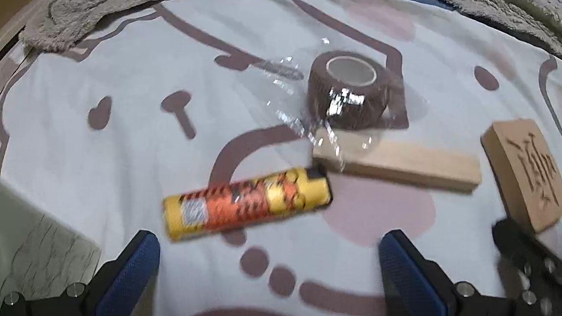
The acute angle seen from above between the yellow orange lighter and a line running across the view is 16°.
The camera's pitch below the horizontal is 60°.
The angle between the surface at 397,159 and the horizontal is 6°.
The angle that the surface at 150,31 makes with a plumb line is 90°.
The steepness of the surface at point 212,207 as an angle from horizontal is 9°.
